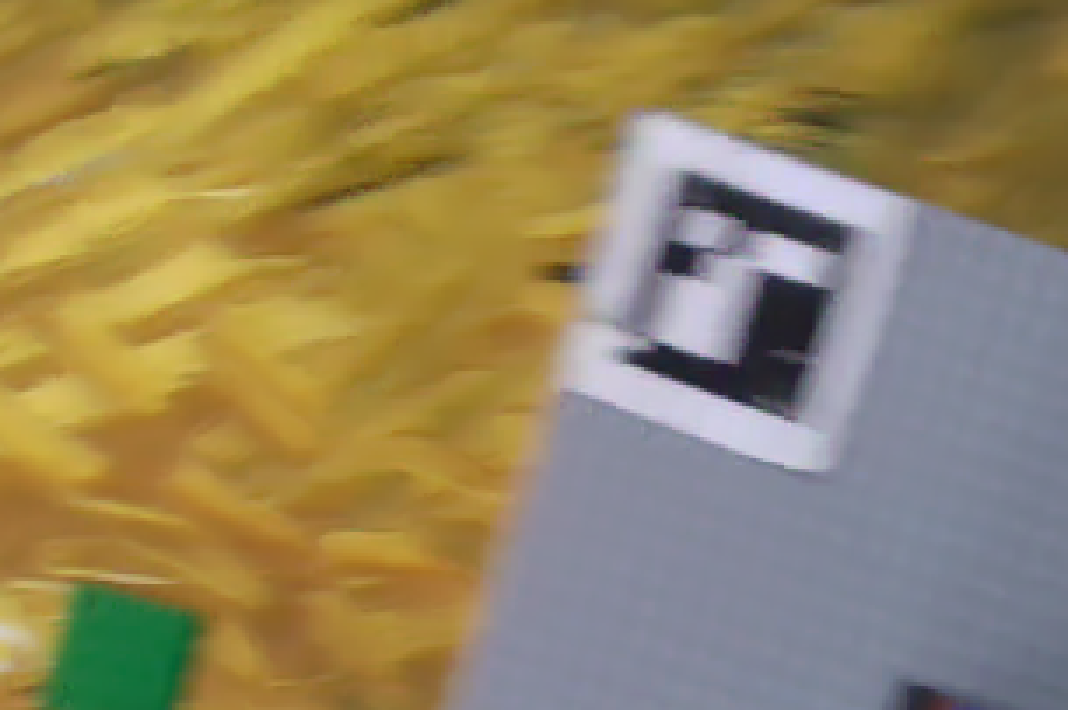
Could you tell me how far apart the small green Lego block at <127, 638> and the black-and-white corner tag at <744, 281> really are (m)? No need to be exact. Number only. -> 0.17
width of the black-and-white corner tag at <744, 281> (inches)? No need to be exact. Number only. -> 3
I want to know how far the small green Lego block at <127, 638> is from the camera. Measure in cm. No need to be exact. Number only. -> 38
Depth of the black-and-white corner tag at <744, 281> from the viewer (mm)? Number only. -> 384
